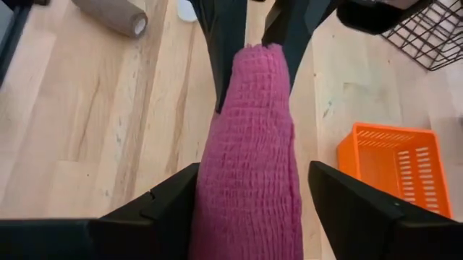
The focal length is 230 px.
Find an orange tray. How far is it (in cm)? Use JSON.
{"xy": [388, 155], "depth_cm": 33.1}
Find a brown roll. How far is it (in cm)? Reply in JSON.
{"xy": [118, 13], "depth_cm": 30.8}
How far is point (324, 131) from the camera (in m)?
0.331
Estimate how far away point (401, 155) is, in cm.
32.5
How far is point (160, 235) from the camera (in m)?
0.061
